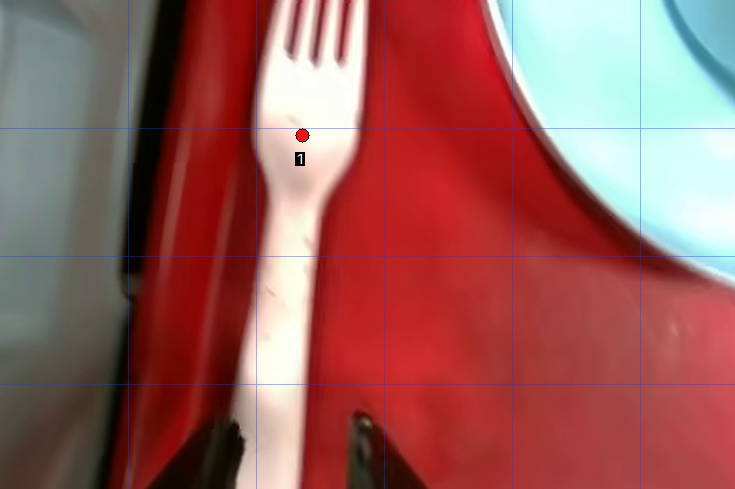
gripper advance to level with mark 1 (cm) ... 6.3
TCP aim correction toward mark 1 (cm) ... right by 0.3, then up by 3.9
